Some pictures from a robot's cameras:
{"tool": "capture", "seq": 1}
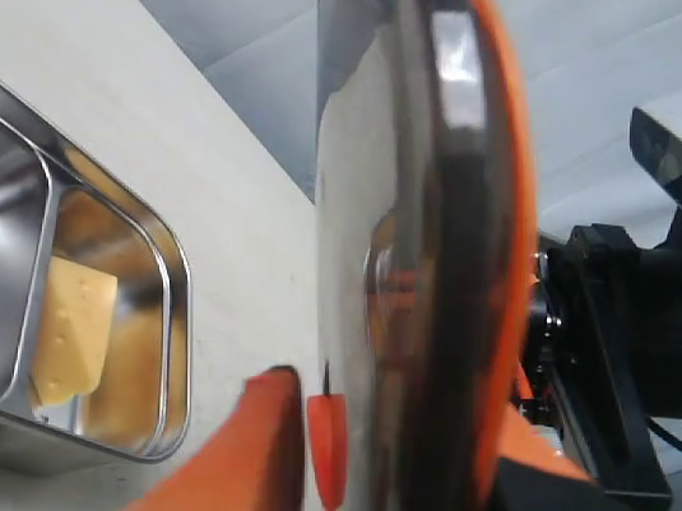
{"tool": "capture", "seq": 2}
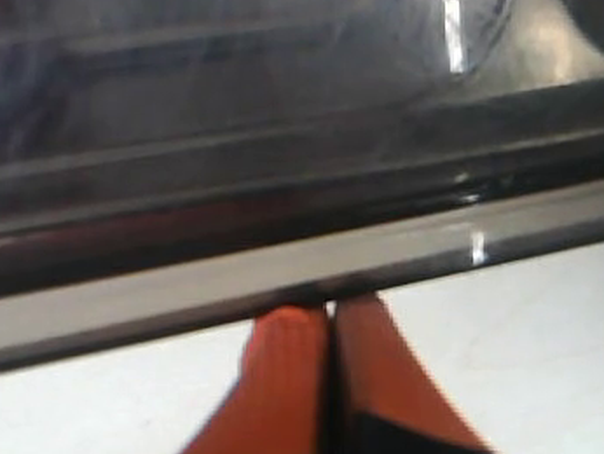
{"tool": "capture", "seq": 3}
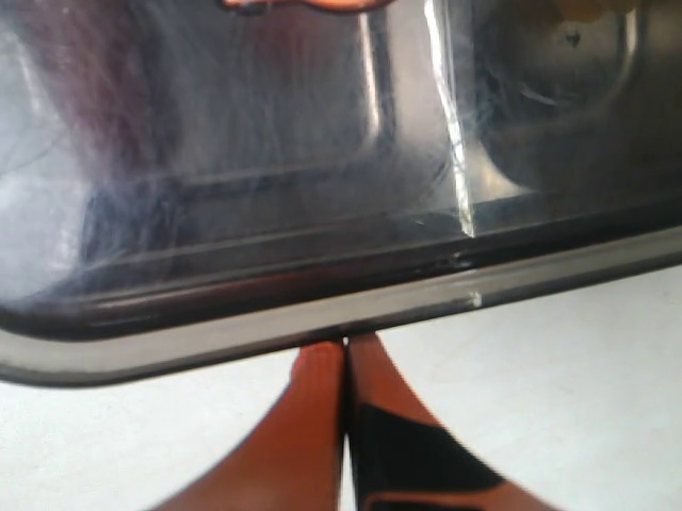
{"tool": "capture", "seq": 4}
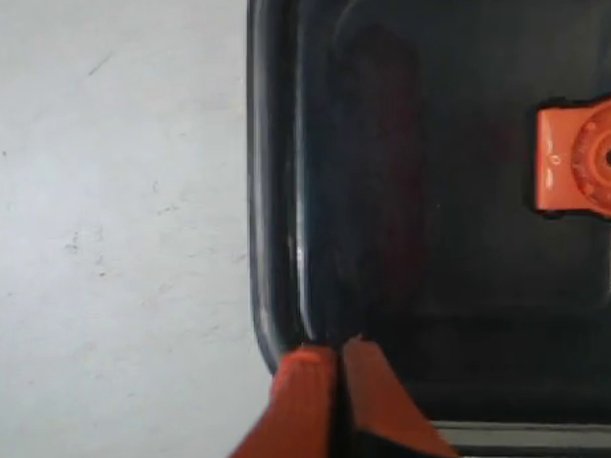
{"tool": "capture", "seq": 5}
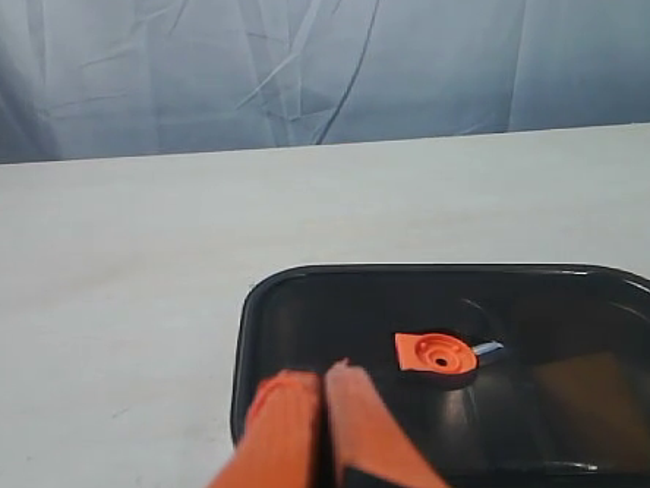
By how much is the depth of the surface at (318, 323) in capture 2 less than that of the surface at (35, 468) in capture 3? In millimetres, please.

80 millimeters

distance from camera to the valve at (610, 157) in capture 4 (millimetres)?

Approximately 170 millimeters

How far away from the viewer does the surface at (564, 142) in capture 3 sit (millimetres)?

Approximately 191 millimeters

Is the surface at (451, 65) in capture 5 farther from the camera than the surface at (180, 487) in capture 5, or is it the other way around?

The surface at (451, 65) in capture 5

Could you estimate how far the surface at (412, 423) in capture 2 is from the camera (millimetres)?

Approximately 84 millimeters

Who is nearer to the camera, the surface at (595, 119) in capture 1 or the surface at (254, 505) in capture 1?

The surface at (254, 505) in capture 1

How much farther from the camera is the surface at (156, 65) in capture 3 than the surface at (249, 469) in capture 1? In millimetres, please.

85 millimeters

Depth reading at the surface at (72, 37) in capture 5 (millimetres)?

Approximately 655 millimeters

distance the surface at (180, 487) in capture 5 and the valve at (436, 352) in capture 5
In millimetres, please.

Approximately 136 millimeters

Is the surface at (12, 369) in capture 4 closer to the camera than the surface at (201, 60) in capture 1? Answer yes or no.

Yes

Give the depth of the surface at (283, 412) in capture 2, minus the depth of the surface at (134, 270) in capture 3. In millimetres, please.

-89 millimeters

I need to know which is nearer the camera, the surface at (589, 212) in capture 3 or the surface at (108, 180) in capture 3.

The surface at (108, 180) in capture 3

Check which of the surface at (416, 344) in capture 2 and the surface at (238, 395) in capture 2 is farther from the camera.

The surface at (416, 344) in capture 2

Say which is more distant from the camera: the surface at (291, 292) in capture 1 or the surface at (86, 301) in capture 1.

The surface at (291, 292) in capture 1

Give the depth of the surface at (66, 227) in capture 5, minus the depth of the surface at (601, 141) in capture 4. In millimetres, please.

373 millimeters

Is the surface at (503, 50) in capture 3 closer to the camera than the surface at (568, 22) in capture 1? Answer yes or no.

Yes

